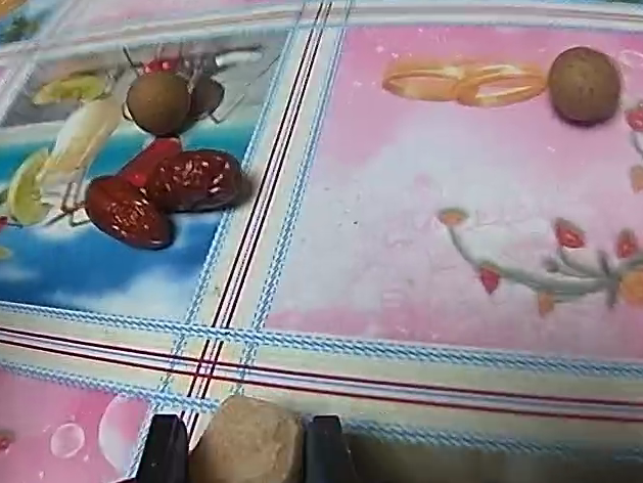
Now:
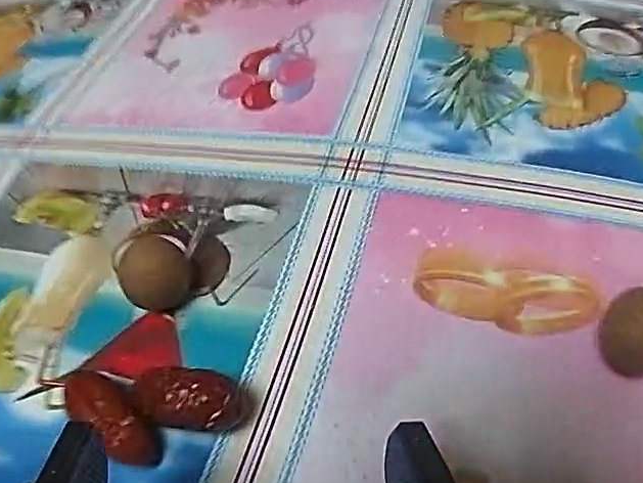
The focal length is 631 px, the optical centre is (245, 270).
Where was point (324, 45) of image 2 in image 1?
out of view
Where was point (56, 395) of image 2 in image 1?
[79, 214]
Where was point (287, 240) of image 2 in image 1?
[271, 70]
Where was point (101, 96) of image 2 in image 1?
[101, 6]
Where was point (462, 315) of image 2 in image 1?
[427, 99]
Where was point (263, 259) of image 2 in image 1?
[251, 86]
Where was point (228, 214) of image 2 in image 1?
[219, 61]
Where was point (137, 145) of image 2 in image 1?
[136, 33]
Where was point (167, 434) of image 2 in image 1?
[178, 219]
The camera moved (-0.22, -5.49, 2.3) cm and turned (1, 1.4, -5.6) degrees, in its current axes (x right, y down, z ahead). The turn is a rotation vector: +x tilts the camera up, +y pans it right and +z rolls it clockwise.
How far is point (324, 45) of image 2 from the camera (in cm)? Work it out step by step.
Same point in image 1: out of view, so can't triangulate
Depth by eye ≈ 25.0 cm
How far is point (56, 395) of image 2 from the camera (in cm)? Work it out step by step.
Same point in image 1: (79, 214)
Lens distortion: too large to triangulate
Depth by eye ≈ 17.1 cm
